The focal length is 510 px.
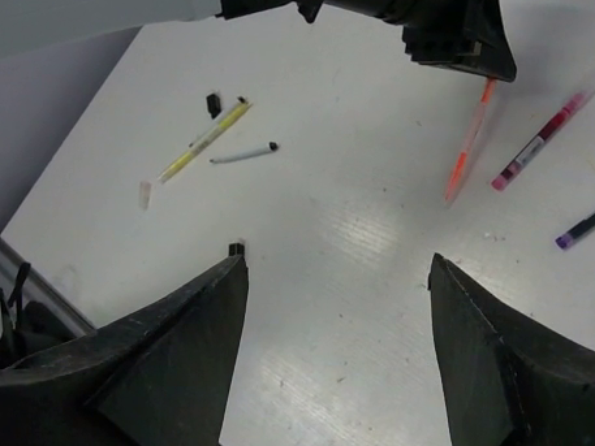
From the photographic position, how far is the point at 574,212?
0.398 m

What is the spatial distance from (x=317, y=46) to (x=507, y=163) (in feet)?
0.914

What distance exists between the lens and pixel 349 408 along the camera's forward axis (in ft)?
1.434

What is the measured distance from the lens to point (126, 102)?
0.737 meters

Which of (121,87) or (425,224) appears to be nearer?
(425,224)

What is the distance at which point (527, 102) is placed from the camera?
449 millimetres

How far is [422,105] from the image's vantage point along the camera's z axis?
1.650 feet

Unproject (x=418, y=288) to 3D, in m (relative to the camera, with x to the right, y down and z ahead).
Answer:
(0.107, 0.057, 0.443)

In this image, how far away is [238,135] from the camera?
0.610 metres

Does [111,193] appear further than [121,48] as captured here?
No

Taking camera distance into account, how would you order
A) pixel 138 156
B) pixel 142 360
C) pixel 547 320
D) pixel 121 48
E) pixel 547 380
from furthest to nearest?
1. pixel 121 48
2. pixel 138 156
3. pixel 547 320
4. pixel 142 360
5. pixel 547 380

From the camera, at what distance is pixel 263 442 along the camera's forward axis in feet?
1.526

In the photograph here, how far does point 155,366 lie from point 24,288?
2.259 feet

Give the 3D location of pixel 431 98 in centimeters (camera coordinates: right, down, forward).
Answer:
(13.5, -12.6, 50.1)

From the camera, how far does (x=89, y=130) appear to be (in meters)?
0.755

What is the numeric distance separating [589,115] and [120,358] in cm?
45.2

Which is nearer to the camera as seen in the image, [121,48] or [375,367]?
[375,367]

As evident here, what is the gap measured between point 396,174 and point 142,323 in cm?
41.5

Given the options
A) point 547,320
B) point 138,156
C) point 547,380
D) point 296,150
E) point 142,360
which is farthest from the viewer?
point 138,156

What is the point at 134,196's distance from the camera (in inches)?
25.91

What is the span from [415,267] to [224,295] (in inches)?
13.56

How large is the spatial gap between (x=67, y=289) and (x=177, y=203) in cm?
17.9

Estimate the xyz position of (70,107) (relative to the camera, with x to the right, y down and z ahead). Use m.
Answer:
(-0.343, -0.177, 0.811)
